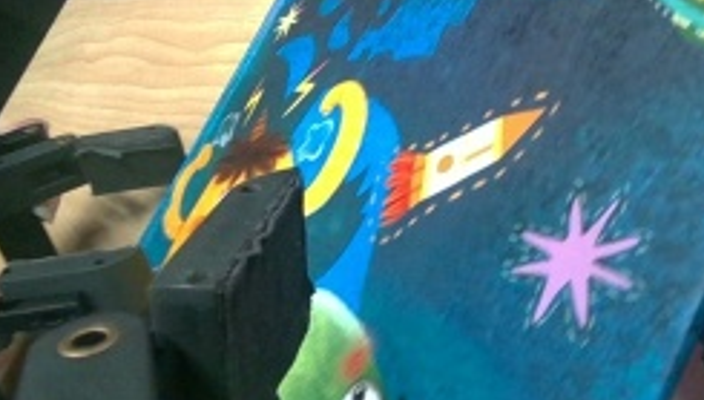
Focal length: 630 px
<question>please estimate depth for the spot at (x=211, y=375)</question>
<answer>Looks like 72 mm.</answer>
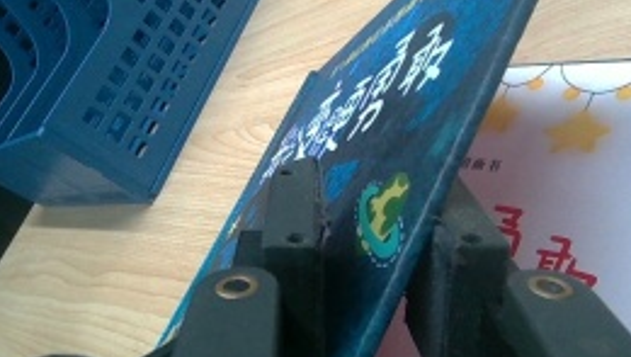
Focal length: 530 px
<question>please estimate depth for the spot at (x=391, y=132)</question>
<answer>Looks like 122 mm.</answer>
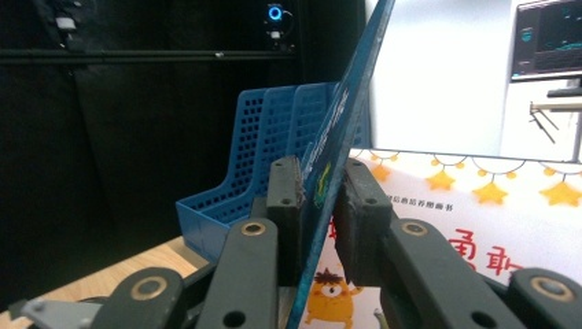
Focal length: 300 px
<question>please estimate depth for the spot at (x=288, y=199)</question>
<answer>Looks like 81 mm.</answer>
